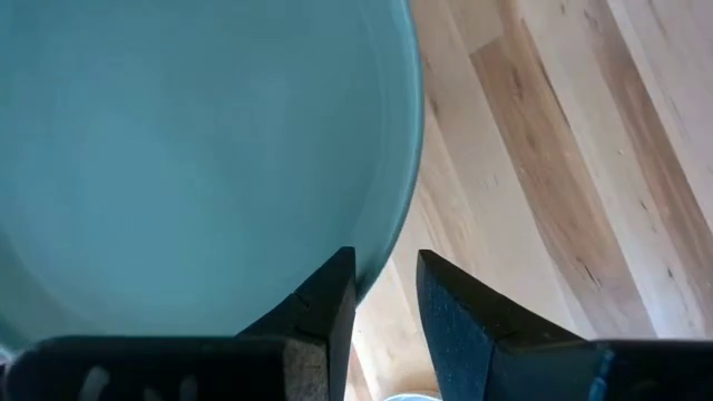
The depth at the surface at column 104, row 237 is 15 cm.
Of the two, the surface at column 126, row 244 and the surface at column 668, row 94, the one nearest the camera is the surface at column 126, row 244.
The segment joining the surface at column 104, row 237 and the surface at column 224, row 99 has a length of 8 cm.
In the real scene, the surface at column 126, row 244 and the surface at column 584, row 22 are separated by 29 cm, point to point.
Along the camera's viewing axis, the surface at column 224, row 99 is 14 cm out.
Of the surface at column 584, row 22 and the surface at column 68, row 163, the lower depth value goes to the surface at column 68, row 163.
The distance from the camera to the surface at column 199, row 19 is 14 cm.
Taking depth into account, the surface at column 68, row 163 and the surface at column 199, row 19 are 8 cm apart.
